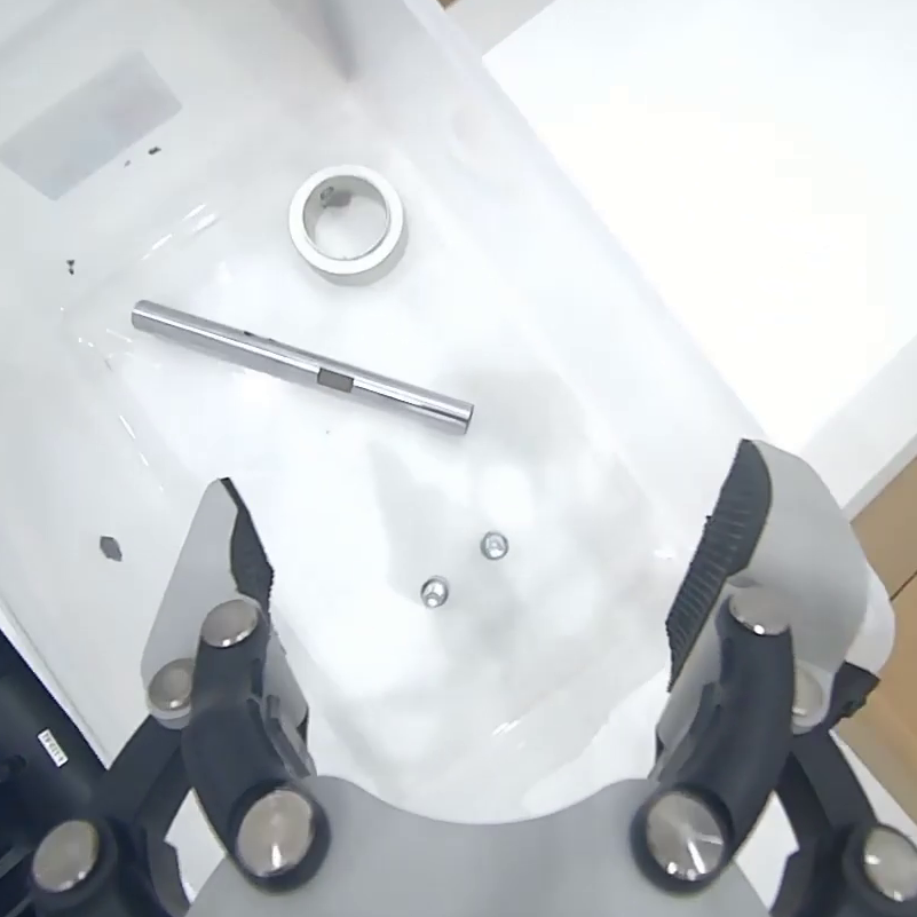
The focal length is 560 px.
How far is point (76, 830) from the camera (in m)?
0.067
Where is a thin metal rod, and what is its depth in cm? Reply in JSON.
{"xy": [301, 366], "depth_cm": 24.2}
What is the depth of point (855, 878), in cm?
6.4
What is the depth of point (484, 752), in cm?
23.3
